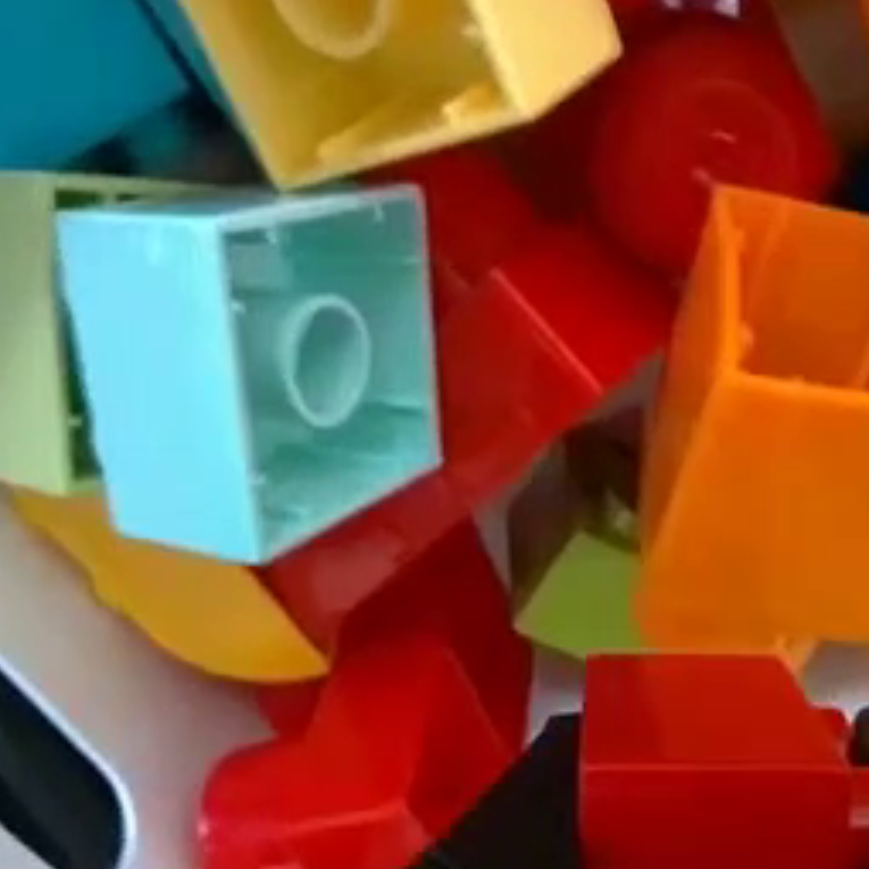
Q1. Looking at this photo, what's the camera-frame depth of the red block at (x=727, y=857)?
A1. approx. 3.1 inches

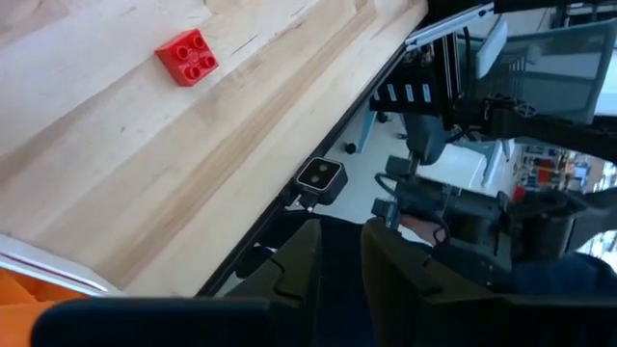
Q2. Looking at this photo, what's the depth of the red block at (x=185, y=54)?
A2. approx. 9.2 inches

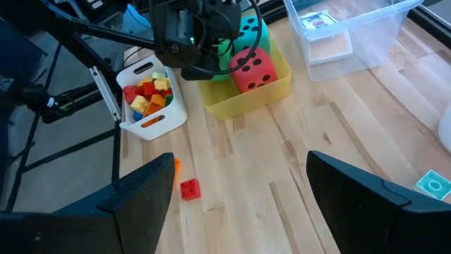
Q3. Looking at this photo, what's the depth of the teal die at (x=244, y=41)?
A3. approx. 19.9 inches

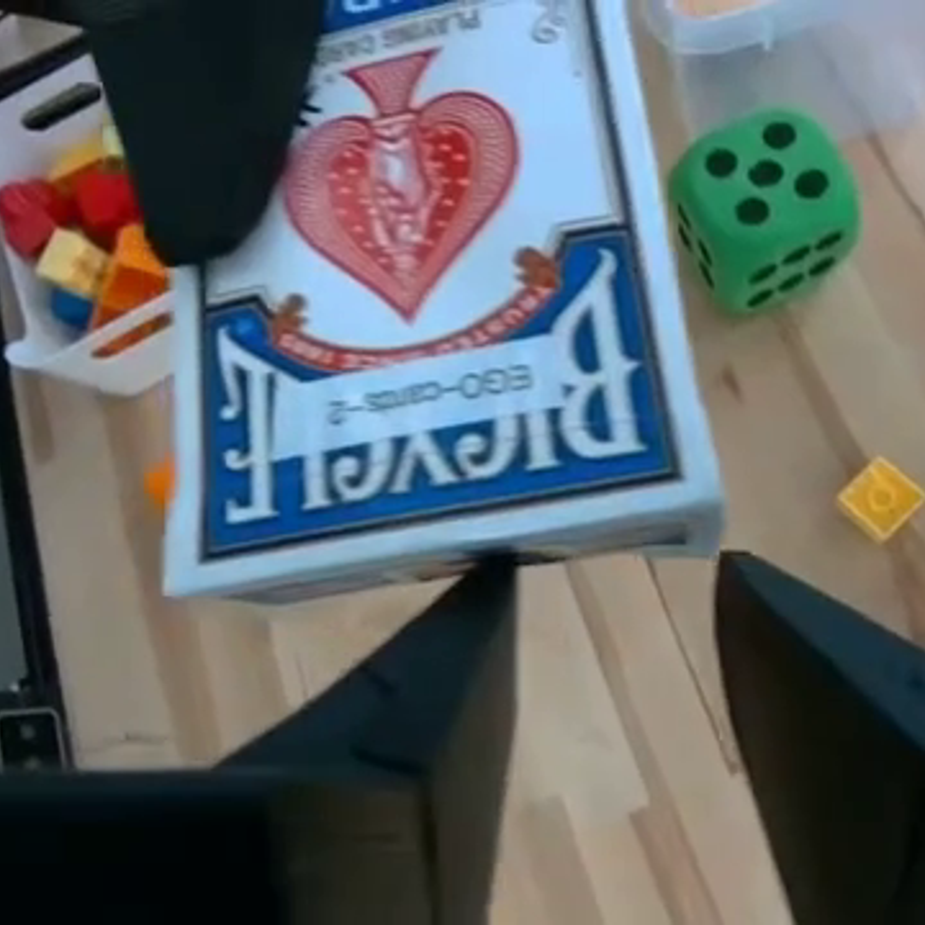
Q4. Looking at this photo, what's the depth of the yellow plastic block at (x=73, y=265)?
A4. approx. 20.3 inches

